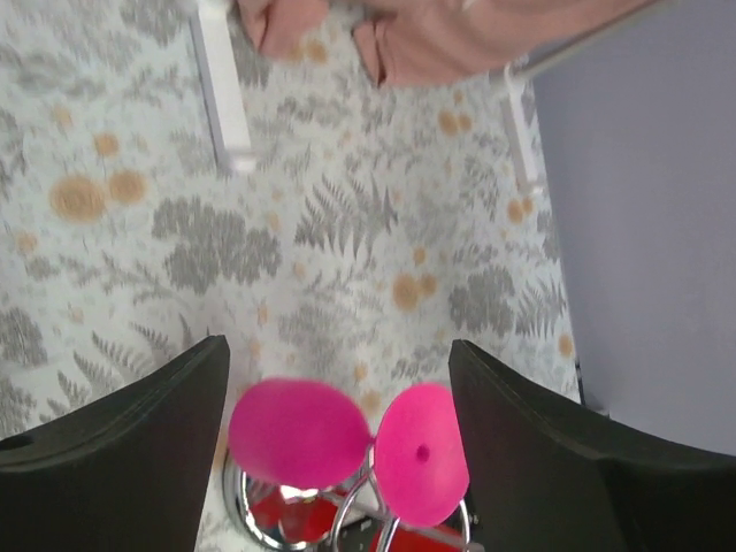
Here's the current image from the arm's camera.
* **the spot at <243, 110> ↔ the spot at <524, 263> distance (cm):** 49.7
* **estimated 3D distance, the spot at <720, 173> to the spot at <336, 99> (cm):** 57.9
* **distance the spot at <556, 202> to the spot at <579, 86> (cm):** 20.8
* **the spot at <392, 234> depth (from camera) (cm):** 61.0
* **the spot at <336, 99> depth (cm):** 58.2
